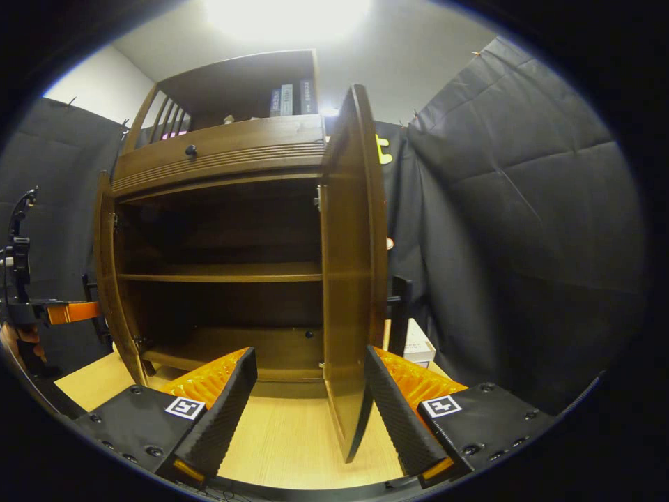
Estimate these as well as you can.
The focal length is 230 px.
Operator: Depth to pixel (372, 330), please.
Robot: around 150mm
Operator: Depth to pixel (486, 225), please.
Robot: around 679mm
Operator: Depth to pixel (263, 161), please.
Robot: around 390mm
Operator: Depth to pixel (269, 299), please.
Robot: around 756mm
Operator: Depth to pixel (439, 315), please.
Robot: around 963mm
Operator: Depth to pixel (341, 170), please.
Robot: around 222mm
